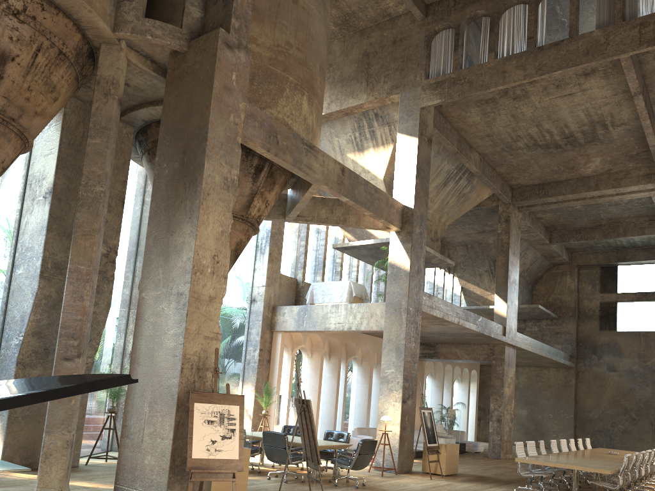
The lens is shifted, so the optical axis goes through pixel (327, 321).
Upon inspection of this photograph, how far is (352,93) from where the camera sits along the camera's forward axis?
15133 millimetres

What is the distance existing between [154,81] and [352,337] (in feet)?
37.2

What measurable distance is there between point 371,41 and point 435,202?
211 inches

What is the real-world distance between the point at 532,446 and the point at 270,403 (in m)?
7.14

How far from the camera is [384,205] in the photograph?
12.9 m

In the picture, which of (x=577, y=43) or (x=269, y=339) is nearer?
(x=577, y=43)

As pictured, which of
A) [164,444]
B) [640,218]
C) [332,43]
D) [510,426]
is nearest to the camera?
[164,444]

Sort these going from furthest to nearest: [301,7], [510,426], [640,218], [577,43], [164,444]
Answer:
[640,218], [510,426], [577,43], [301,7], [164,444]

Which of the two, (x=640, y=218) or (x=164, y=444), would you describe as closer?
(x=164, y=444)

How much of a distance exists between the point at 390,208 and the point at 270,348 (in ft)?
18.0

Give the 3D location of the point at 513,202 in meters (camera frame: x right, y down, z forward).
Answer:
(6.50, -4.14, 19.65)

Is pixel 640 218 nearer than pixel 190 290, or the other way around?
pixel 190 290

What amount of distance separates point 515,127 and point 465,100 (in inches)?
80.6

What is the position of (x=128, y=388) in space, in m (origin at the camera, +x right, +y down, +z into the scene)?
(-2.71, 0.91, 7.65)

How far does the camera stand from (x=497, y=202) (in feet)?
65.5

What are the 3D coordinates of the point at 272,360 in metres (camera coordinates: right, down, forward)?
(-1.58, 1.11, 16.04)

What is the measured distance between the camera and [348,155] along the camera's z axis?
16200 mm

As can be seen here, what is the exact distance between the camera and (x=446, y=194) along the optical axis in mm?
18223

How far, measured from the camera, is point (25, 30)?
23.4 feet

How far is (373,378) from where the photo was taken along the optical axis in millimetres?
20837

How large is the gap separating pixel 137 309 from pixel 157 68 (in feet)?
12.6

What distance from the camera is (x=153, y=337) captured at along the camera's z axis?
295 inches

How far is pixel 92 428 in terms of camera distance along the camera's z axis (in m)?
38.7
